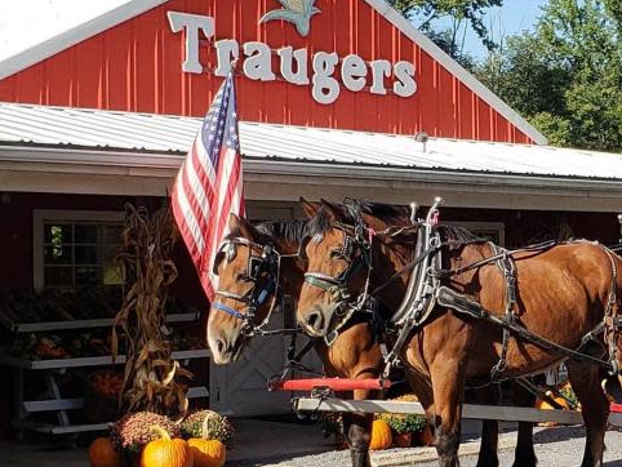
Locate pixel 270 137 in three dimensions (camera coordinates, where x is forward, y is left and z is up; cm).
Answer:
(1406, 45, 106)

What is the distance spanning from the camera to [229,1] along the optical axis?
15.8 m

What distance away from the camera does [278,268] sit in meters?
8.71

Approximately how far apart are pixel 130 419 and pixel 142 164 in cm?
217

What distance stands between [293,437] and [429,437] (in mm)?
1555

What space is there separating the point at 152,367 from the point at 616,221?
30.5 ft

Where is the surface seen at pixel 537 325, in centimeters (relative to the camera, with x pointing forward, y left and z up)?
(874, -156, -63)

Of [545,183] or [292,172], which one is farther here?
[545,183]

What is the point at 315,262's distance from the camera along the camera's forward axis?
8242mm

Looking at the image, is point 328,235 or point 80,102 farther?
point 80,102

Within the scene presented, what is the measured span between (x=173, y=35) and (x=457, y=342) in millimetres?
7931

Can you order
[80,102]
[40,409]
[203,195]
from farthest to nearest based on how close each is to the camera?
[80,102] > [40,409] > [203,195]

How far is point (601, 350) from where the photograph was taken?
9261 mm

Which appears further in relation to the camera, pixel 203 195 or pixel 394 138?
pixel 394 138

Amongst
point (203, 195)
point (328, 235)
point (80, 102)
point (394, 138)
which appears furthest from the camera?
point (394, 138)

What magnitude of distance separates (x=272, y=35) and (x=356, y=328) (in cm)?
780

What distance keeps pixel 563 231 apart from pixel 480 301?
25.1ft

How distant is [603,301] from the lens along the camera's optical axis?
9.16 metres

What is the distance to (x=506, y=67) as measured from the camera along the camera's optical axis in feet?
165

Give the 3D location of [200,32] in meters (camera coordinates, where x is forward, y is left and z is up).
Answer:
(15.47, 1.34, 2.44)

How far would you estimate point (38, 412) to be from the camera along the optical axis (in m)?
12.4

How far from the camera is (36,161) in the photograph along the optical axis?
9638 millimetres

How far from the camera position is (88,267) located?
44.5 ft
